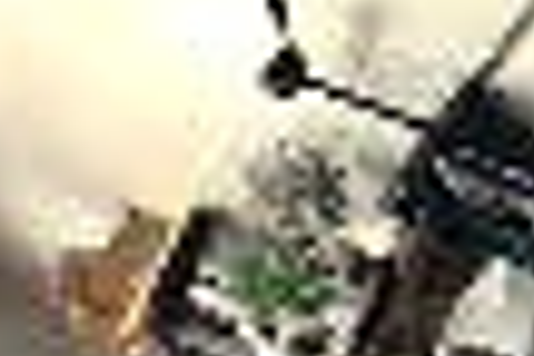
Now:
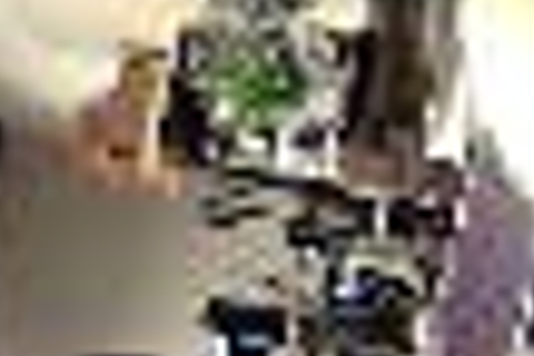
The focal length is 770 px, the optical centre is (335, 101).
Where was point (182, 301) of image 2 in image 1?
out of view
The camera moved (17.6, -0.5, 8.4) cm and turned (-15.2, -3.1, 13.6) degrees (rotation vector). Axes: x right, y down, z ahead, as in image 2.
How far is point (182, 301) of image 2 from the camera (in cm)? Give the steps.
In image 1: out of view, so can't triangulate
Depth ~ 536.5 cm
